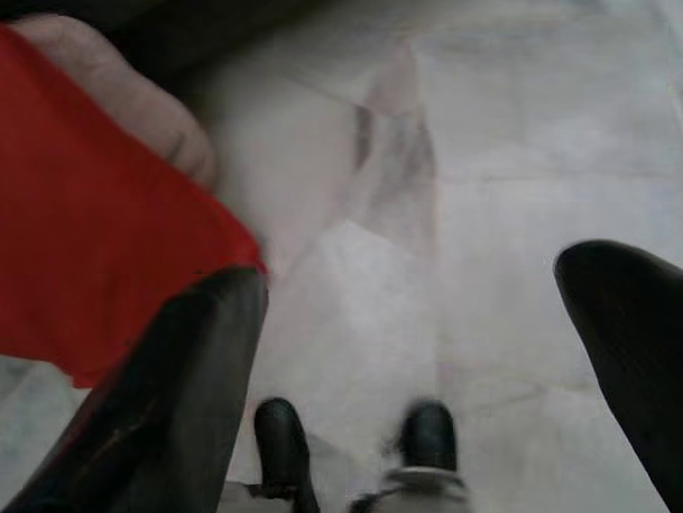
What's the depth of the spot at (314, 310) in this frame? Reply in plain English.
It's 663 millimeters away.

What's the depth of the pillow at pixel (76, 256) in this frame? Reply in plain English.
It's 465 millimeters away.

What's the depth of the spot at (406, 227) in this frame? Reply in plain English.
It's 652 millimeters away.

What's the depth of the spot at (326, 307) in this frame? Reply in plain English.
It's 660 millimeters away.

